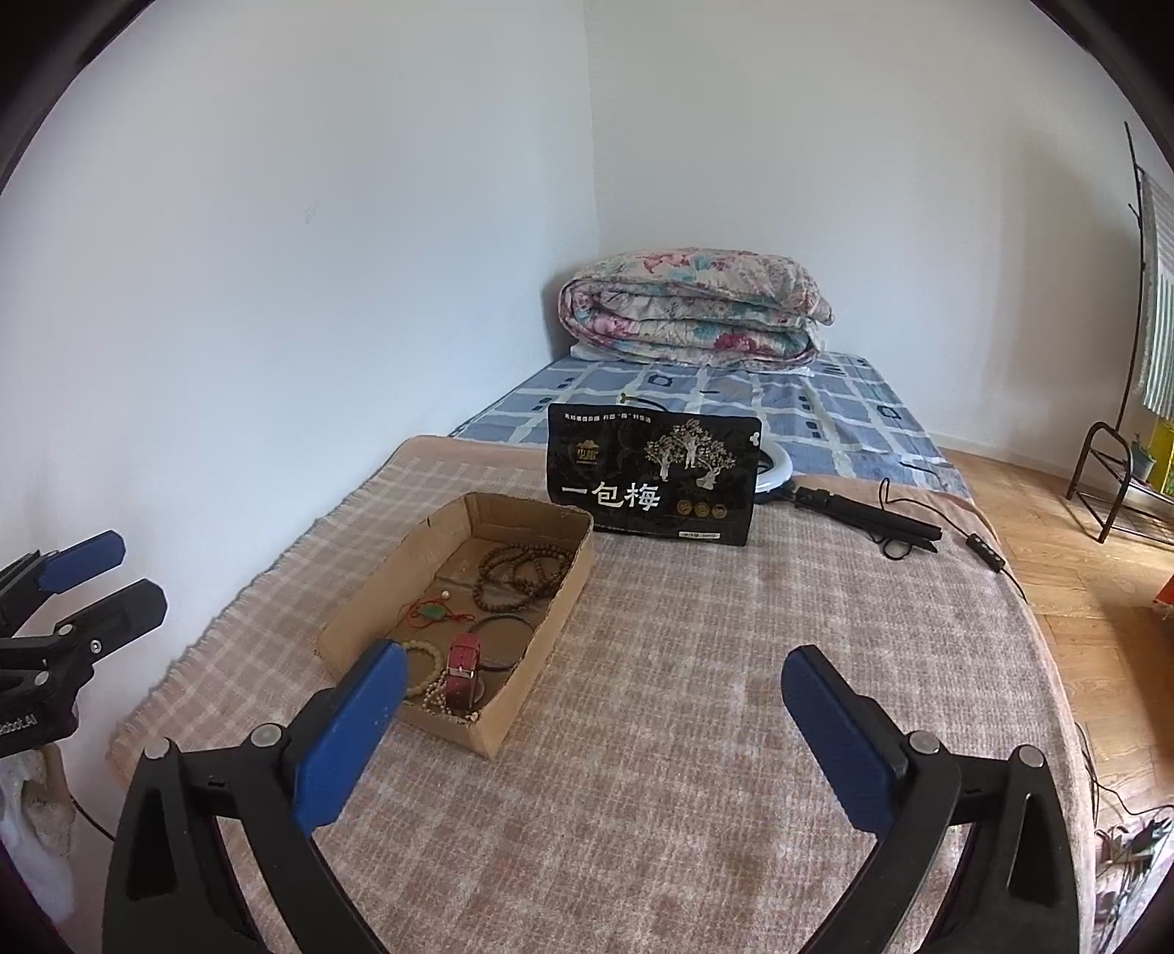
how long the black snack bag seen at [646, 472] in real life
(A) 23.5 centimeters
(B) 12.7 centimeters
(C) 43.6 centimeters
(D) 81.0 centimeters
(A) 23.5 centimeters
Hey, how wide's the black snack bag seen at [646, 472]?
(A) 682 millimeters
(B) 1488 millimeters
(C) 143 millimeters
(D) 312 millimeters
(C) 143 millimeters
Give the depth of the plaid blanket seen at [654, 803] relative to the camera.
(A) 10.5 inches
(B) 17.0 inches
(A) 10.5 inches
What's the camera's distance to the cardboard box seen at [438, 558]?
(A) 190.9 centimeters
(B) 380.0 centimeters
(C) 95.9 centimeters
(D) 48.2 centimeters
(D) 48.2 centimeters
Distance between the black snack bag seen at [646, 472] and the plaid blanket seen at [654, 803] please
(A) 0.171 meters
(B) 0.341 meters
(B) 0.341 meters
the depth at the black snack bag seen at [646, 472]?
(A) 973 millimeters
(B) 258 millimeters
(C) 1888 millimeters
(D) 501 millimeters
(D) 501 millimeters
